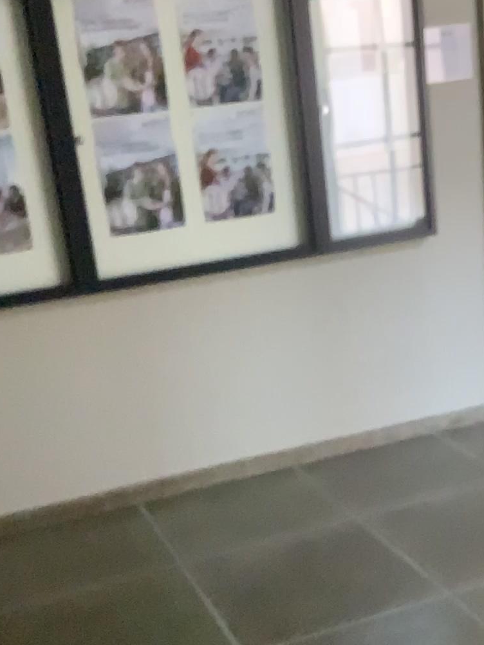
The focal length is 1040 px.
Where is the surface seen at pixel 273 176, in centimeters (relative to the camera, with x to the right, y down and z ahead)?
(13, -58, 419)

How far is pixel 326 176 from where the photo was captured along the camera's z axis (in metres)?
4.23

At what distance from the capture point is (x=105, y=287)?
4051 millimetres

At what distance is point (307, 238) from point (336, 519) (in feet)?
3.81

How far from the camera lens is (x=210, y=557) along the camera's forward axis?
3568mm

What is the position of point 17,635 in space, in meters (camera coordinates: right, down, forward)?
(-0.68, 0.95, 3.17)

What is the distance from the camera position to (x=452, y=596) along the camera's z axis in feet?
10.2

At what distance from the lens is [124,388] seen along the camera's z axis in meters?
4.15

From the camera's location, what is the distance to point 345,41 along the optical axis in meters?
4.19

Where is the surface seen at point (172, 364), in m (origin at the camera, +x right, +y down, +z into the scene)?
(-0.28, 0.17, 4.20)

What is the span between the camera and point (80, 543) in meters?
3.80

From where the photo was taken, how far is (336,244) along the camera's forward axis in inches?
169

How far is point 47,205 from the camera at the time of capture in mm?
3924
